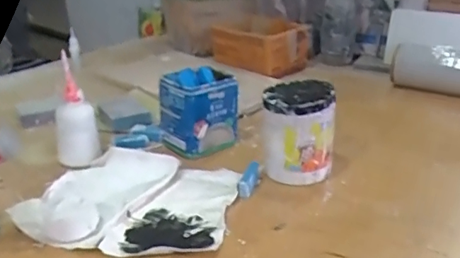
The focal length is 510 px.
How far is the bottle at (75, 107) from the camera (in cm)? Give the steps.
Edges: (63, 49), (71, 167)
Actual span ≈ 17.7 cm
Span in pixels = √((71 - 63)² + (167 - 49)²) = 118 px
Depth = focal length × actual span / span in pixels = 510 × 17.7 / 118 = 76.5 cm
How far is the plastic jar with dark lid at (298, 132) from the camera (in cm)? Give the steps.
Edges: (298, 80), (298, 185)
Actual span ≈ 15.1 cm
Span in pixels = 185 - 80 = 105 px
Depth = focal length × actual span / span in pixels = 510 × 15.1 / 105 = 73.3 cm
